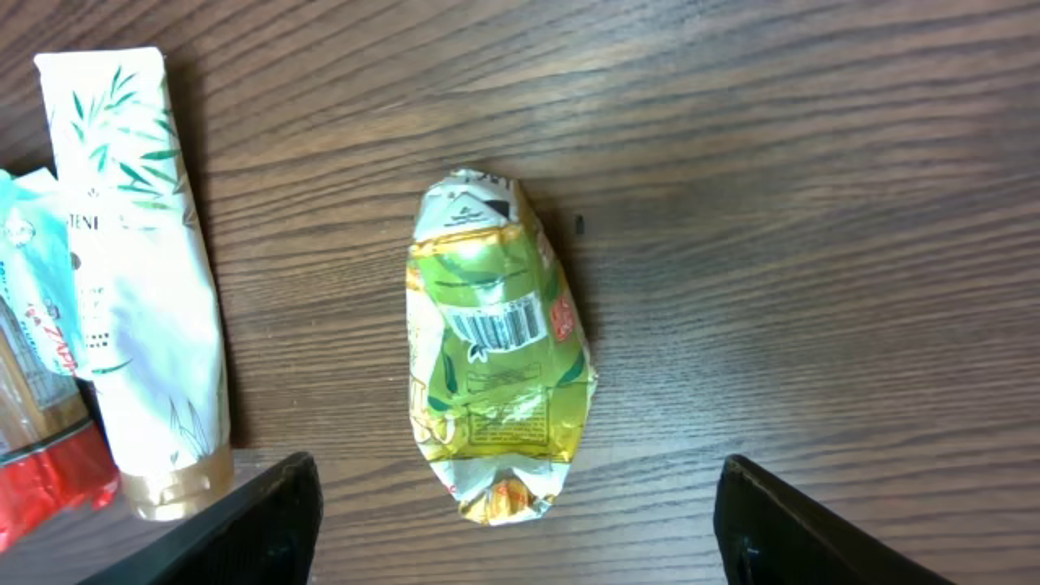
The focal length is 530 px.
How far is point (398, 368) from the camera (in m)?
0.250
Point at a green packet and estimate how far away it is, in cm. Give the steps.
Pixel: (504, 372)
Opposite edges: (496, 178), (506, 522)
Size in pixels = √((506 − 496)² + (522 − 178)²) = 344 px
True size ≈ 12.4 cm
Distance = focal length × true size / size in pixels = 530 × 12.4 / 344 = 19.1 cm
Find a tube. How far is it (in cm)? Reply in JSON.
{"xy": [150, 316], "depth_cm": 23.0}
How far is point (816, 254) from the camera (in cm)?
18.9
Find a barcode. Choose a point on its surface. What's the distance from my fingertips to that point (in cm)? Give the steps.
Where the fingertips would meet: pixel (514, 483), depth ≈ 9.5 cm
Barcode: pixel (499, 327), depth ≈ 16.7 cm
Ahead = object depth − fingertip depth = 16.7 − 9.5 = 7.2 cm
Right of the fingertips ≈ -0.5 cm
Down from the fingertips ≈ -2.3 cm
Total distance = √(ahead² + right² + down²) = √(7.2² + (-0.5)² + (-2.3)²) = 7.6 cm
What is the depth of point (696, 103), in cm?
18.2
